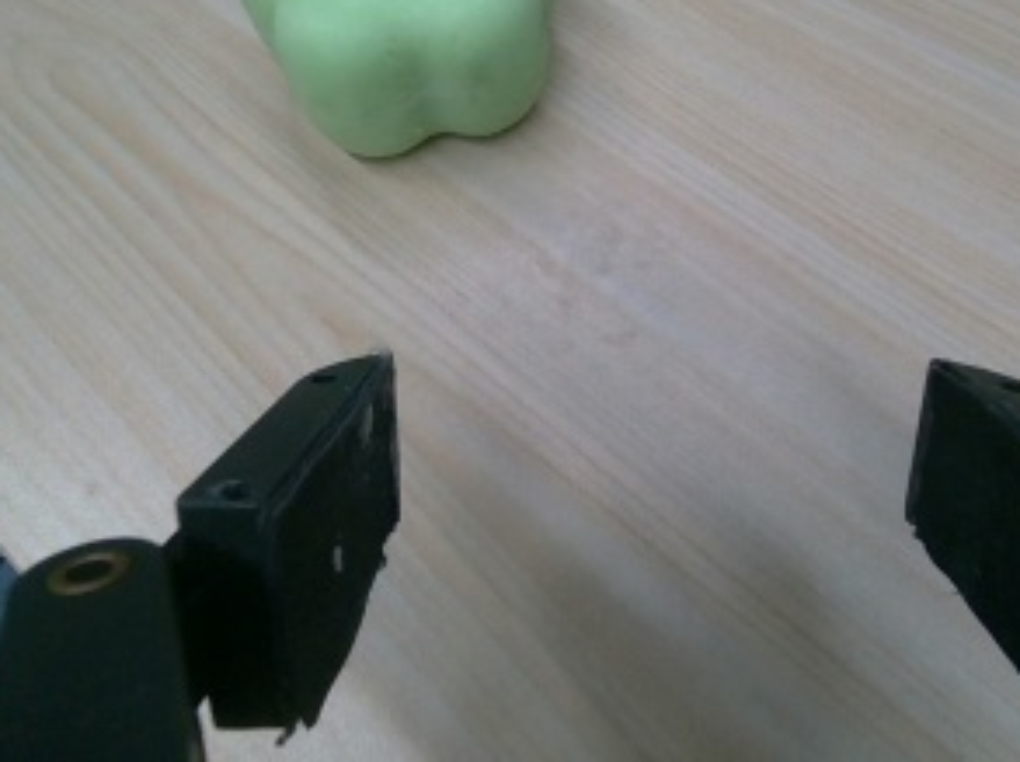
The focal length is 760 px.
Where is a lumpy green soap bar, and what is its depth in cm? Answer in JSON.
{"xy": [398, 12], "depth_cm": 13.8}
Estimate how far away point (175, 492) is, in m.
0.135
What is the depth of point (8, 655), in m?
0.053
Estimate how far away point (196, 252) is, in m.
0.157
